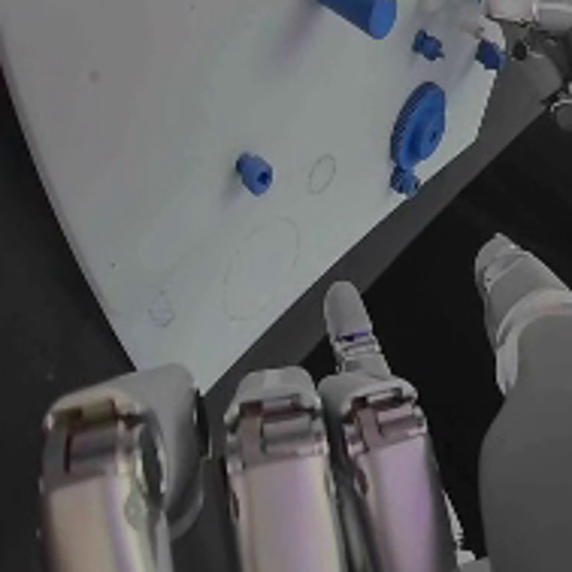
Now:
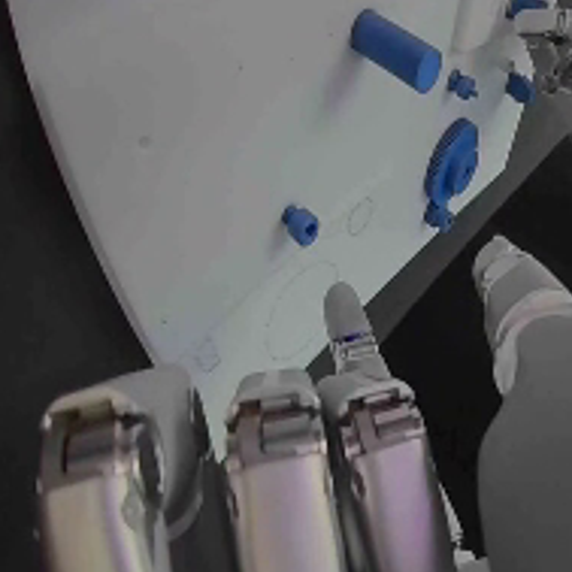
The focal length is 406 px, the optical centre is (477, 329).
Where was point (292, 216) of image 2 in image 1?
[245, 163]
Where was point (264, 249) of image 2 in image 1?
[218, 197]
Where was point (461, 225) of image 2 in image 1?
[430, 194]
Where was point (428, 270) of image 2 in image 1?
[396, 239]
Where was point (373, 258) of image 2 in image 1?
[336, 219]
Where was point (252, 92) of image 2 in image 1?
[205, 34]
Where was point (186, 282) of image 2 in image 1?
[136, 226]
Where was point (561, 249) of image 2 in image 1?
[535, 228]
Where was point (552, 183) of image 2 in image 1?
[528, 162]
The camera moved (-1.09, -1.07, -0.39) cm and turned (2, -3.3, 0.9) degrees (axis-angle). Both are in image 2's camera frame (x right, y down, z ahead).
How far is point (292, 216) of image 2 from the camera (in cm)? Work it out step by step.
Match in image 1: (245, 163)
Lens distortion: too large to triangulate
Depth ~ 16.5 cm
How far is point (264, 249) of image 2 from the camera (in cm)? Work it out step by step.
Match in image 1: (218, 197)
Lens distortion: too large to triangulate
Depth ~ 16.7 cm
